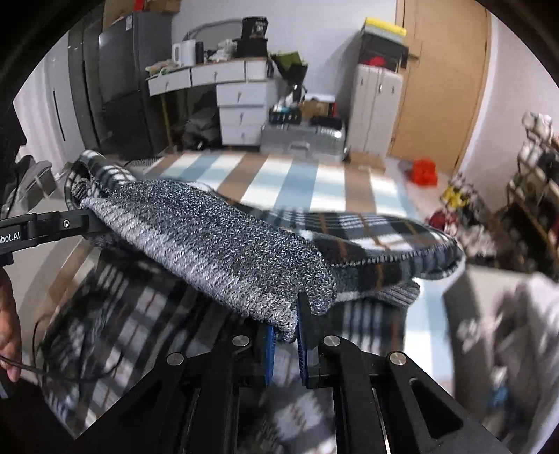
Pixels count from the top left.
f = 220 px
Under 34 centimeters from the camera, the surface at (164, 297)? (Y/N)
Y

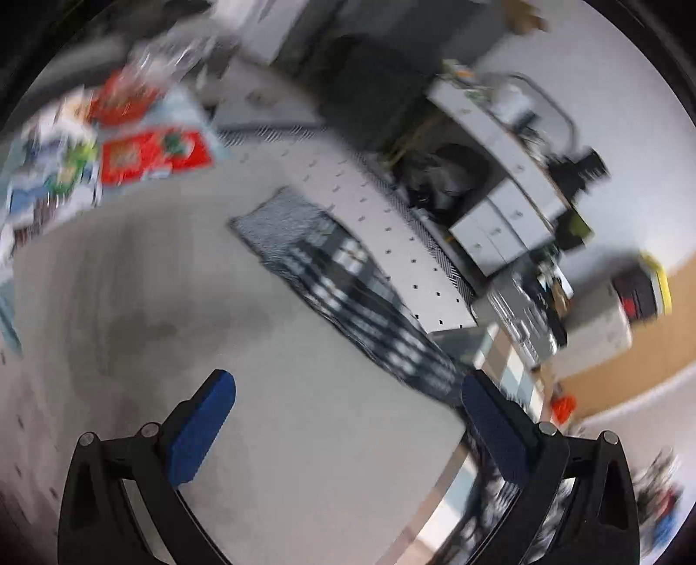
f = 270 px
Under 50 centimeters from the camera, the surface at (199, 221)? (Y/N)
Y

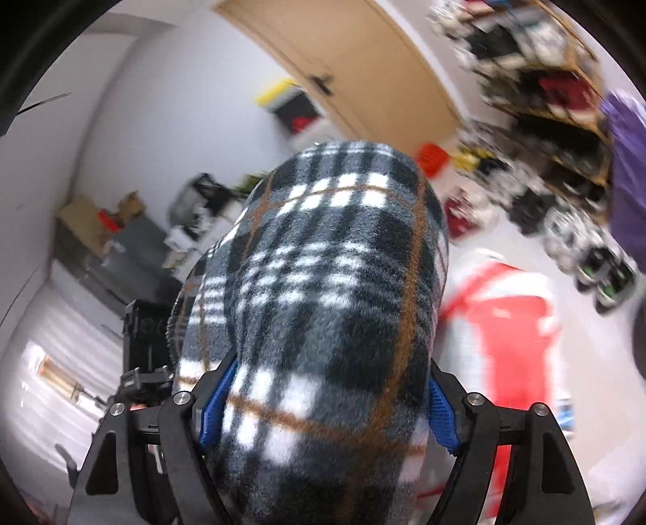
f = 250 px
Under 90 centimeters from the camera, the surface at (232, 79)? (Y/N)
N

